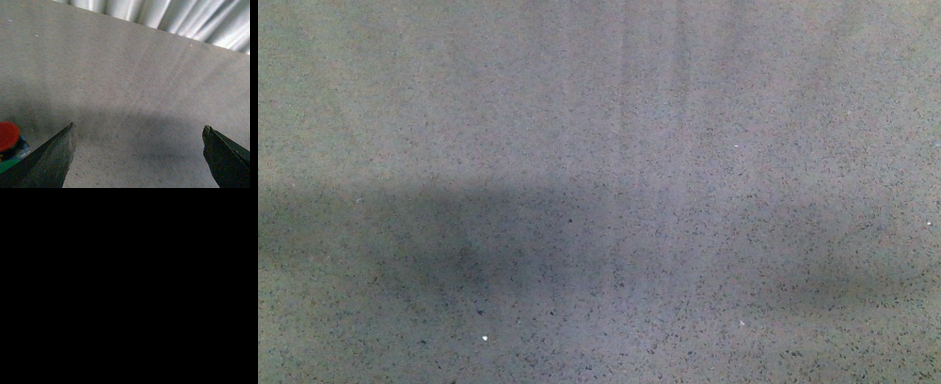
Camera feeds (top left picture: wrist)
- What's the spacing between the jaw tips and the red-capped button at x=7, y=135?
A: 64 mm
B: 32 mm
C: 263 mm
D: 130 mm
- D
